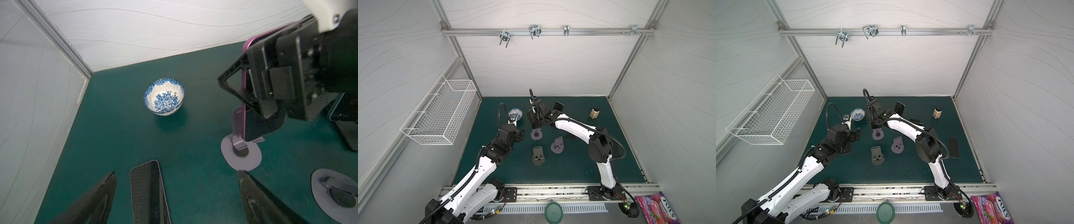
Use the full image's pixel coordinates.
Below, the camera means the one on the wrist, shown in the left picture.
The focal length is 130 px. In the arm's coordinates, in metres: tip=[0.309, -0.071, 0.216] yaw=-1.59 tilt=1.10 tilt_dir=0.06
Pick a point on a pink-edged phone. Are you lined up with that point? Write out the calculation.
Pink-edged phone: pixel (255, 124)
Spot straight below the gripper: (190, 196)
Offset right in the picture ~ 0.109 m
Offset up in the picture ~ 0.074 m
Picture right, in the arm's axes = (cos(yaw), sin(yaw)) = (cos(-1.59), sin(-1.59)) = (-0.019, -1.000)
Picture up, in the arm's axes = (-sin(yaw), cos(yaw)) = (1.000, -0.019)
Move = offset right * picture right + offset up * picture up = 0.109 * (-0.019, -1.000) + 0.074 * (1.000, -0.019) = (0.072, -0.110) m
New position = tip + move = (0.309, -0.071) + (0.072, -0.110) = (0.381, -0.181) m
Length of the move = sqrt(0.072**2 + (-0.110)**2) = 0.131 m
Lined up (within 0.02 m)? 0.131 >= 0.02, so no
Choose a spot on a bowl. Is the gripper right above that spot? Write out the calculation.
Bowl: pixel (164, 97)
Spot straight below the gripper: (190, 196)
Offset right in the picture ~ -0.065 m
Offset up in the picture ~ 0.247 m
Picture right, in the arm's axes = (cos(yaw), sin(yaw)) = (cos(-1.59), sin(-1.59)) = (-0.019, -1.000)
Picture up, in the arm's axes = (-sin(yaw), cos(yaw)) = (1.000, -0.019)
Move = offset right * picture right + offset up * picture up = -0.065 * (-0.019, -1.000) + 0.247 * (1.000, -0.019) = (0.248, 0.060) m
New position = tip + move = (0.309, -0.071) + (0.248, 0.060) = (0.557, -0.011) m
Length of the move = sqrt(0.248**2 + 0.060**2) = 0.255 m
Lined up (within 0.02 m)? 0.255 >= 0.02, so no
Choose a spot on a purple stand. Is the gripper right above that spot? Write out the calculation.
Purple stand: pixel (241, 154)
Spot straight below the gripper: (190, 196)
Offset right in the picture ~ 0.121 m
Offset up in the picture ~ 0.069 m
Picture right, in the arm's axes = (cos(yaw), sin(yaw)) = (cos(-1.59), sin(-1.59)) = (-0.019, -1.000)
Picture up, in the arm's axes = (-sin(yaw), cos(yaw)) = (1.000, -0.019)
Move = offset right * picture right + offset up * picture up = 0.121 * (-0.019, -1.000) + 0.069 * (1.000, -0.019) = (0.067, -0.122) m
New position = tip + move = (0.309, -0.071) + (0.067, -0.122) = (0.376, -0.193) m
Length of the move = sqrt(0.067**2 + (-0.122)**2) = 0.139 m
Lined up (within 0.02 m)? 0.139 >= 0.02, so no
